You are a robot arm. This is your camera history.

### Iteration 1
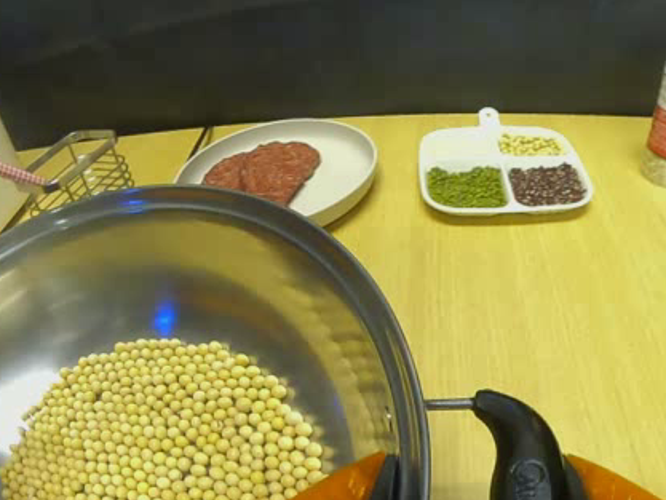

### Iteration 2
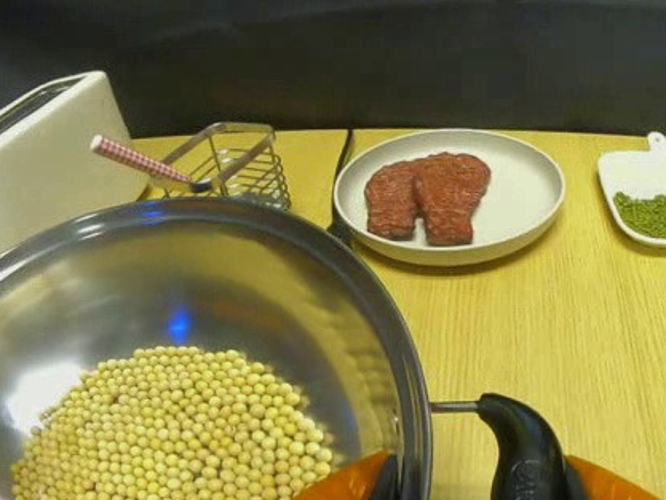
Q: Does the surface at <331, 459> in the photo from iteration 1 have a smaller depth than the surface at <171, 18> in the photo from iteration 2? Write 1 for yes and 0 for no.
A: 1
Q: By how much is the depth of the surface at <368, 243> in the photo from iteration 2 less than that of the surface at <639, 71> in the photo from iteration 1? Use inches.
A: 3.7 inches
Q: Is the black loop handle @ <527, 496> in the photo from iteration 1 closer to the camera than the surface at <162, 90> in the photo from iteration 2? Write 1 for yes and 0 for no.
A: 1
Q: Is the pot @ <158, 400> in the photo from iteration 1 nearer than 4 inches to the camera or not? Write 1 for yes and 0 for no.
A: 0
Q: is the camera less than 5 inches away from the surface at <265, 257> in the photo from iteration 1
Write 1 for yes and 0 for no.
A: 0
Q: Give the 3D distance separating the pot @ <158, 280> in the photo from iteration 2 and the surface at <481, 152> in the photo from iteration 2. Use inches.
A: 14.6 inches
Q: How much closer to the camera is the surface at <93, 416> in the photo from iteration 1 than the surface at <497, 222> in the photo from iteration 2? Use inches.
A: 7.7 inches
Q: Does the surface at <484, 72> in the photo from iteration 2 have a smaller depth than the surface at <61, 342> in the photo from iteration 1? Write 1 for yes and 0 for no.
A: 0
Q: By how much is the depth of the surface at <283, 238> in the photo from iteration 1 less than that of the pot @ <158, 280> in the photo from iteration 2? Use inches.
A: 2.1 inches
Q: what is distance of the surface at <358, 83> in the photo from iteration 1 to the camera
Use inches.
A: 23.7 inches
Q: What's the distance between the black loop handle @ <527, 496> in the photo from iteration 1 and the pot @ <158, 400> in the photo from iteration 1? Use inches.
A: 7.1 inches
